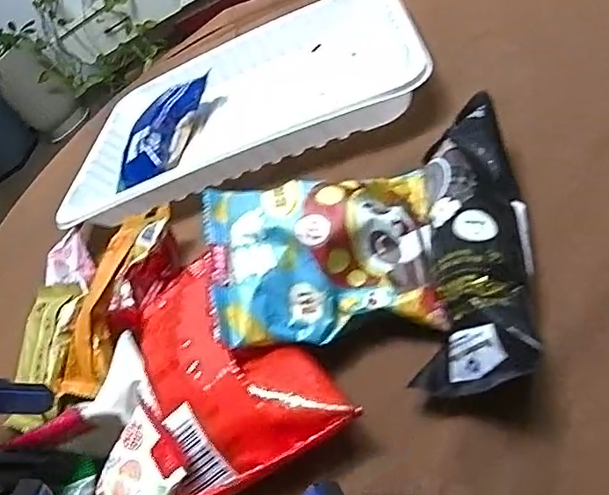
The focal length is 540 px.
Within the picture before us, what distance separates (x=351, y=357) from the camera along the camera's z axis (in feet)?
0.66

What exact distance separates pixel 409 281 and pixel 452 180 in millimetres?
43

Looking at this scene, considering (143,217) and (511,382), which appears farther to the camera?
(143,217)

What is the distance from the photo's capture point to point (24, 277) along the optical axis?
1.268ft

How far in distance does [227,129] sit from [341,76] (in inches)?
3.48

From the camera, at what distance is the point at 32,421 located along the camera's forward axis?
0.833ft

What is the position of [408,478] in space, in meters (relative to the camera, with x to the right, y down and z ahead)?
(0.035, 0.070, 0.157)

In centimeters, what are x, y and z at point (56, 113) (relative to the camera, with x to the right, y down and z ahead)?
(-102.5, -61.6, 211.3)

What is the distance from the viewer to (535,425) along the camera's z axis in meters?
0.15

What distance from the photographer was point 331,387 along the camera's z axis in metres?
0.17

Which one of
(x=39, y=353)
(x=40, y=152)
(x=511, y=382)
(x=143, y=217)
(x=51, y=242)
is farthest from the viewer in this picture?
(x=40, y=152)

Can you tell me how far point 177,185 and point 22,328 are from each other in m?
0.15

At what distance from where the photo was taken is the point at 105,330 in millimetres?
248

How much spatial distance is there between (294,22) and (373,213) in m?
0.27

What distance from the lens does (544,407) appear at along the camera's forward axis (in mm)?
154

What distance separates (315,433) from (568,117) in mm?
192

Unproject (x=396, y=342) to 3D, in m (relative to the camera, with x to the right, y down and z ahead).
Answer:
(0.035, 0.034, 0.196)

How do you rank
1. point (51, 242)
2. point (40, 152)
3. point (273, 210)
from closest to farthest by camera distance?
point (273, 210) < point (51, 242) < point (40, 152)

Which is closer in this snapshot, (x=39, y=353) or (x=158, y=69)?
(x=39, y=353)

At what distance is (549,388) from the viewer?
0.517ft

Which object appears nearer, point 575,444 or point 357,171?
point 575,444

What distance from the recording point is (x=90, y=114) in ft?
7.12

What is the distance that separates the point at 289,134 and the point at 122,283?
115 millimetres
